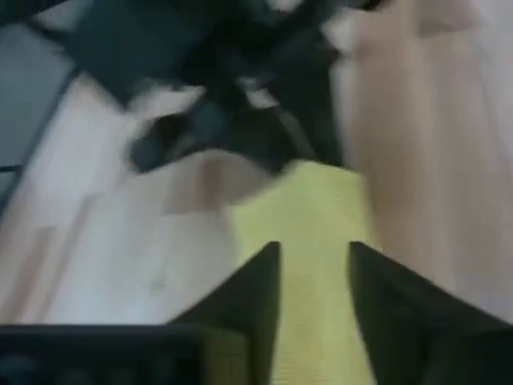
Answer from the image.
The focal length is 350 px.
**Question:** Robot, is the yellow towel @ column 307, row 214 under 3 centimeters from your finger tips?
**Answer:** no

